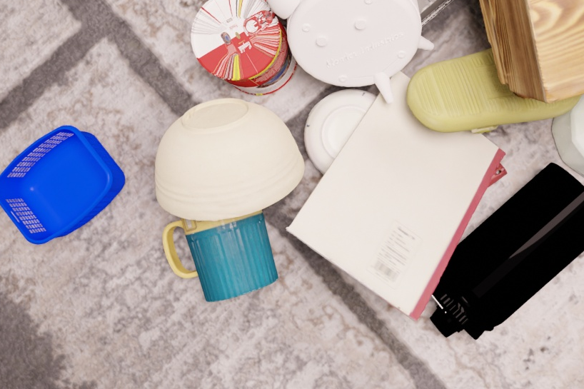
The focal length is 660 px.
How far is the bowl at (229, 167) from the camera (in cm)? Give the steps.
Opposite edges: (154, 159), (303, 159)
Real size across the view ≈ 14.7 cm
Apparent size = 303 - 154 = 149 px
Distance from the camera = focal length · real size / apparent size = 660 · 14.7 / 149 = 65.1 cm
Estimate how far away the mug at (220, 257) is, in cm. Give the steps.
Opposite edges: (170, 267), (269, 243)
Real size across the view ≈ 10.7 cm
Apparent size = √((269 - 170)² + (267 - 243)²) = 102 px
Distance from the camera = focal length · real size / apparent size = 660 · 10.7 / 102 = 69.2 cm
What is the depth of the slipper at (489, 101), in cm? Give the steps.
Opposite edges: (424, 125), (579, 97)
Real size across the view ≈ 16.1 cm
Apparent size = √((579 - 424)² + (125 - 97)²) = 158 px
Distance from the camera = focal length · real size / apparent size = 660 · 16.1 / 158 = 67.3 cm
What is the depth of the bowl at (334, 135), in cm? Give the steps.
Opposite edges: (367, 91), (315, 168)
Real size across the view ≈ 9.8 cm
Apparent size = √((367 - 315)² + (168 - 91)²) = 93 px
Distance from the camera = focal length · real size / apparent size = 660 · 9.8 / 93 = 69.5 cm
